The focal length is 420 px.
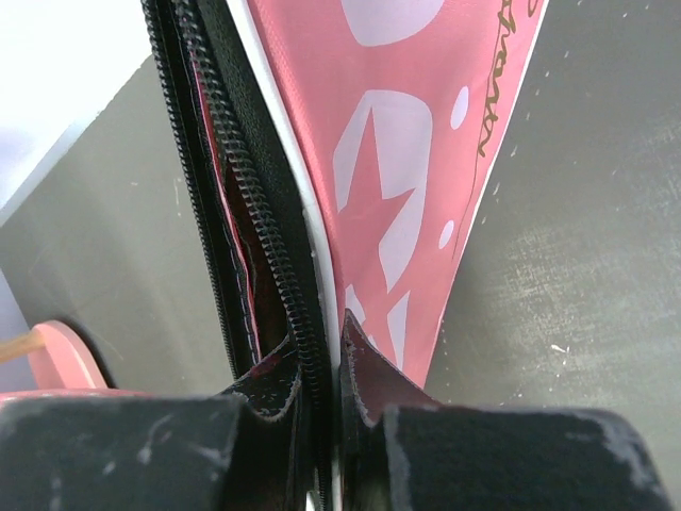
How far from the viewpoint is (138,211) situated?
0.489 meters

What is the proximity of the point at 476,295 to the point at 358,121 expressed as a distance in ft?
0.732

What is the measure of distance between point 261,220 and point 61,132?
0.571 metres

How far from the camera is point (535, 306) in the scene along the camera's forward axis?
298 mm

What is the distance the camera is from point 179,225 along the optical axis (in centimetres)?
46.1

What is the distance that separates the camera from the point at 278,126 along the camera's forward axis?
0.097 metres

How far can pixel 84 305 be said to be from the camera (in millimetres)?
602

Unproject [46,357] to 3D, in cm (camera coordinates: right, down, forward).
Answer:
(-45.7, 15.2, 64.0)

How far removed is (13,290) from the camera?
70.8cm

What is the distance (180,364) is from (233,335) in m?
0.438

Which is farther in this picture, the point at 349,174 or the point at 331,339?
the point at 349,174

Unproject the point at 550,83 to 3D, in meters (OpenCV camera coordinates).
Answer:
(0.133, -0.111, 0.261)

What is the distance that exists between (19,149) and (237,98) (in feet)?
2.012

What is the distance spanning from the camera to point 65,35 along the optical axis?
0.398 meters

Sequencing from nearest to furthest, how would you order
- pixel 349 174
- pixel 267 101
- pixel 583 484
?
pixel 583 484
pixel 267 101
pixel 349 174

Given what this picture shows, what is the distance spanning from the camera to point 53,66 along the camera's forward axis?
43.0cm

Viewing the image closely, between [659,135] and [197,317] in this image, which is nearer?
[659,135]

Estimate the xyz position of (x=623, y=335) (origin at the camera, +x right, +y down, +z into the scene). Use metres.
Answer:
(0.189, 0.051, 0.275)

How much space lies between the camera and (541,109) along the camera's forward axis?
26.7 centimetres

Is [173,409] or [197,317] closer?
[173,409]

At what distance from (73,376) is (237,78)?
67.4 cm

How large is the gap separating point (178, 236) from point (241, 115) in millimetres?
405

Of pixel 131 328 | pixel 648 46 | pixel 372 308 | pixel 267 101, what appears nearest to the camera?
pixel 267 101
